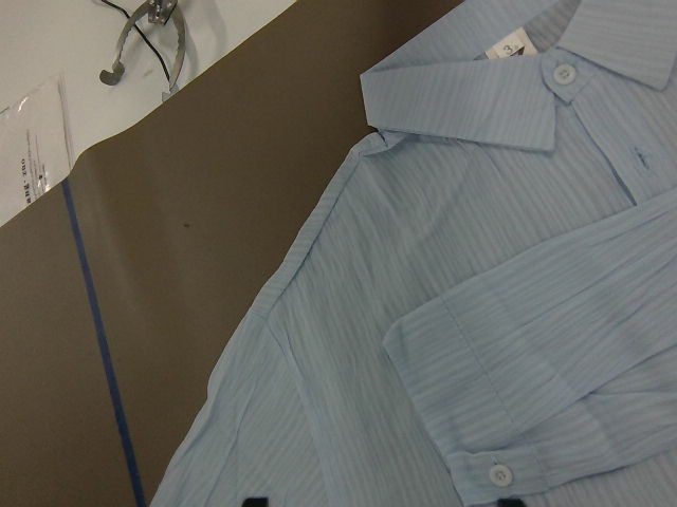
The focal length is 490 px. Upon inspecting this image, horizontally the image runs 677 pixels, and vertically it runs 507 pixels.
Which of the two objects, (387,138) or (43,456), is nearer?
(387,138)

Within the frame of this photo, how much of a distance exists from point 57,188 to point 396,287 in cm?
36.1

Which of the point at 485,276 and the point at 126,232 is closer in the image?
the point at 485,276

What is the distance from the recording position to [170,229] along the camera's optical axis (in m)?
0.41

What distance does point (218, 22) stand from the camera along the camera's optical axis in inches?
21.75

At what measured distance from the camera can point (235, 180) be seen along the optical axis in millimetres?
386

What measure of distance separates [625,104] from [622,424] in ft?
0.58

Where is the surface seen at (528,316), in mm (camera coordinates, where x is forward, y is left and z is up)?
(282, -109, -37)

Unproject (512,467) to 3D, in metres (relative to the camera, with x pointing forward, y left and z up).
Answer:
(0.271, -0.096, -0.120)

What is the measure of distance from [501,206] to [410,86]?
10.3 cm

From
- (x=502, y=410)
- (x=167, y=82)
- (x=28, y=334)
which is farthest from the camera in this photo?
(x=167, y=82)

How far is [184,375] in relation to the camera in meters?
0.38

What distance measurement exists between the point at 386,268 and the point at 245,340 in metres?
0.12

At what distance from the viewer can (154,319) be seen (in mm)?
404

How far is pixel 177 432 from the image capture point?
0.38m

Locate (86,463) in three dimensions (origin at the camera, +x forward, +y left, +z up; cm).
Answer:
(41.7, 21.7, -18.1)

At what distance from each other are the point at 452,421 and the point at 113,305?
0.986ft

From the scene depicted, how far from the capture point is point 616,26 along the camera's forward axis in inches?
11.10

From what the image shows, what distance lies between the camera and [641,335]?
25.7 cm

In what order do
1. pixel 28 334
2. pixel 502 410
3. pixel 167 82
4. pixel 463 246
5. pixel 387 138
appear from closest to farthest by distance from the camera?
pixel 502 410, pixel 463 246, pixel 387 138, pixel 28 334, pixel 167 82

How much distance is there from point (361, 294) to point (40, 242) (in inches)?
13.52

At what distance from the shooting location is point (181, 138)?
0.42 metres

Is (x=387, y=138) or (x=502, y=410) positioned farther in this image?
(x=387, y=138)
